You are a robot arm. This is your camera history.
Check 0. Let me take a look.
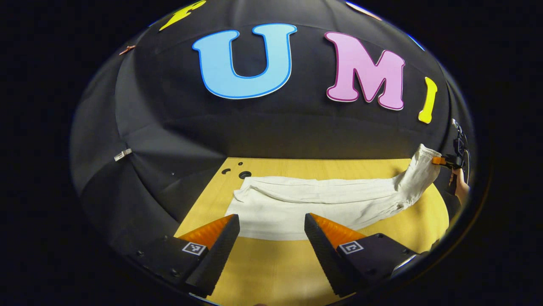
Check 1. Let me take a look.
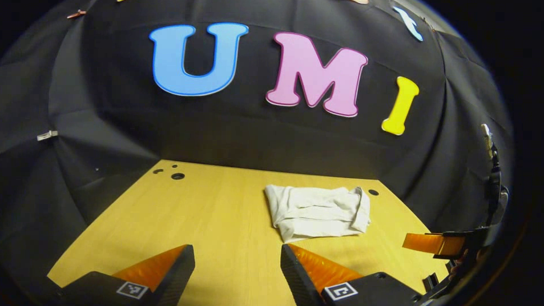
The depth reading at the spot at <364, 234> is 18.0 inches.
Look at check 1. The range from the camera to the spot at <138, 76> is 18.2 inches.
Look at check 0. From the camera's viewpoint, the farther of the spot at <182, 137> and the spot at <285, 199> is the spot at <182, 137>.
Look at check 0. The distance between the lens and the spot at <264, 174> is 22.1 inches.
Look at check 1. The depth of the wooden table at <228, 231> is 16.0 inches.
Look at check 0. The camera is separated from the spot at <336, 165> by 22.5 inches.
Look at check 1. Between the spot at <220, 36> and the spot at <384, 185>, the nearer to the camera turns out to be the spot at <220, 36>.
